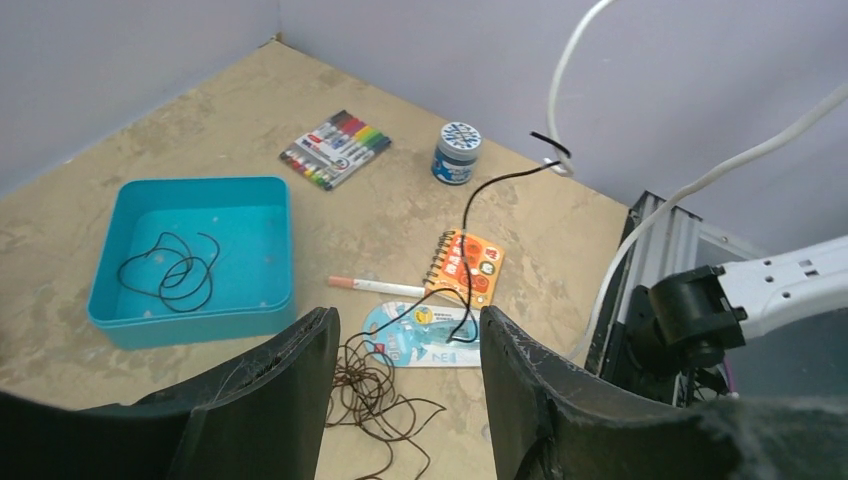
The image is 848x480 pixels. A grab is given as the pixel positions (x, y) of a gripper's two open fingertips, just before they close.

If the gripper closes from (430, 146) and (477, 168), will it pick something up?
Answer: Yes

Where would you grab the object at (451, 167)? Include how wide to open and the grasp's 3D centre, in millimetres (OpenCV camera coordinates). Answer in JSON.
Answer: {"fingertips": [[429, 145], [483, 161]], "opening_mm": 83, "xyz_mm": [39, -134, 636]}

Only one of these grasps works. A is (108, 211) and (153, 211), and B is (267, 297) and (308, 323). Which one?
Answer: B

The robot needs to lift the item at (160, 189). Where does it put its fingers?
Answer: [[91, 273], [133, 280]]

